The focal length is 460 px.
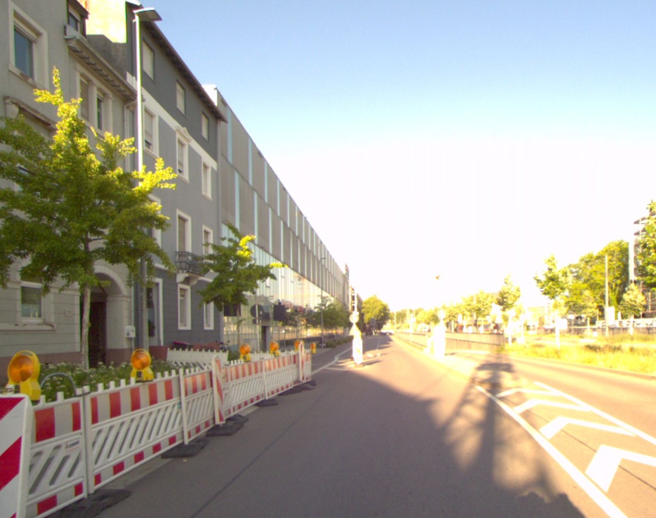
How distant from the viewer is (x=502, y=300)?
35813 millimetres

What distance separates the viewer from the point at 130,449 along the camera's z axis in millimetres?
5157

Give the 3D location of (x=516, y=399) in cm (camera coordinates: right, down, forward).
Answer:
(435, 318, 973)

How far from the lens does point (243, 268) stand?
2122 centimetres

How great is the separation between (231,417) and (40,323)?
1003 cm

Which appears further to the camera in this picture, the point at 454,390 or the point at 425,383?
the point at 425,383

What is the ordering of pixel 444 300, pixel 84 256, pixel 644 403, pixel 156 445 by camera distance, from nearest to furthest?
pixel 156 445 → pixel 644 403 → pixel 84 256 → pixel 444 300

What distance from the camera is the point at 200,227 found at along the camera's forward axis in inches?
1115

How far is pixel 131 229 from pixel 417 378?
378 inches

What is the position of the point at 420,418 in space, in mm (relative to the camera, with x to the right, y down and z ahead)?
(1779, 3018, 8292)

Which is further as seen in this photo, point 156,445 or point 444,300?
point 444,300

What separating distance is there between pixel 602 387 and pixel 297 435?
8498 millimetres

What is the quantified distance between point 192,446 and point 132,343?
14.7 meters

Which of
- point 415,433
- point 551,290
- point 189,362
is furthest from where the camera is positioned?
point 551,290

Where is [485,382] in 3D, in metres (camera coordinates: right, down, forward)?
(4.49, 3.45, 12.17)

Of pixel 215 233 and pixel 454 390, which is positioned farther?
pixel 215 233

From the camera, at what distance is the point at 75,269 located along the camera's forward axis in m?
10.8

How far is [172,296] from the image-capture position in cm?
2407

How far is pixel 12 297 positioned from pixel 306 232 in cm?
5202

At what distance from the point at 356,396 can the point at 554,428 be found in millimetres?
5823

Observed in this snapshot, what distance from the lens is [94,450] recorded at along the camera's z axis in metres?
4.56

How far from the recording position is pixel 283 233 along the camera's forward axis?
5043 cm

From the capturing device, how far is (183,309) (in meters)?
25.9
